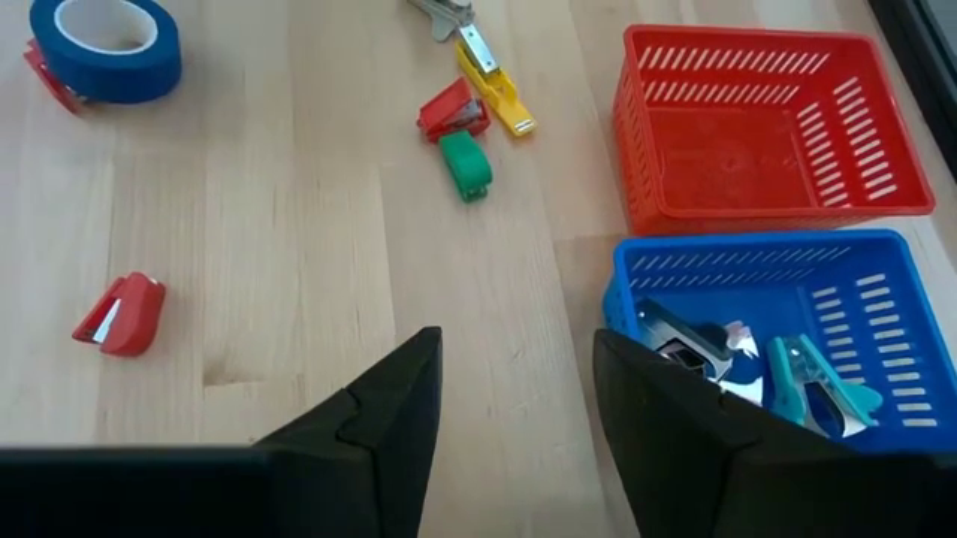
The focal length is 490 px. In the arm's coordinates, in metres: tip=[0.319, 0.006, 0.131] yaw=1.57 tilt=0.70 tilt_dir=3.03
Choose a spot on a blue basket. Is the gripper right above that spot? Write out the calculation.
Blue basket: at (882, 322)
Spot straight below the gripper: (468, 397)
Gap right in the picture ≈ 0.208 m
Gap up in the picture ≈ 0.035 m
Picture right, in the arm's axes = (cos(yaw), sin(yaw)) = (cos(1.57), sin(1.57)) = (0.001, 1.000)
Picture up, in the arm's axes = (-sin(yaw), cos(yaw)) = (-1.000, 0.001)
Move = gap right × picture right + gap up × picture up = 0.208 × (0.001, 1.000) + 0.035 × (-1.000, 0.001) = (-0.035, 0.208) m
Target = tip + move = (0.319, 0.006) + (-0.035, 0.208) = (0.284, 0.214) m
Length of the move = √((-0.035)² + 0.208²) = 0.211 m
Lined up (within 0.02 m)? 0.211 ≥ 0.02, so no
